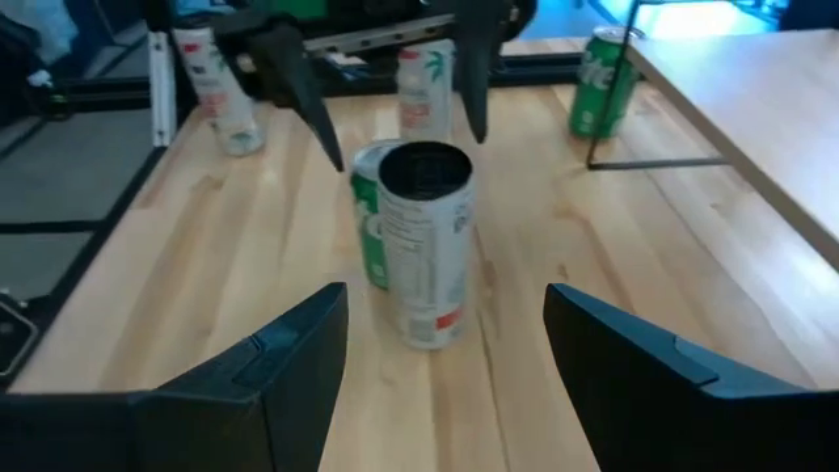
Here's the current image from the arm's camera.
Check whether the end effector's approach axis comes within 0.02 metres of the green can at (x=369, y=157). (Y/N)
N
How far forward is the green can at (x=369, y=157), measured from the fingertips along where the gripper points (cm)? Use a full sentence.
Counting only the direction the gripper points, the green can at (x=369, y=157) is ahead of the jaw tips by 21.3 centimetres.
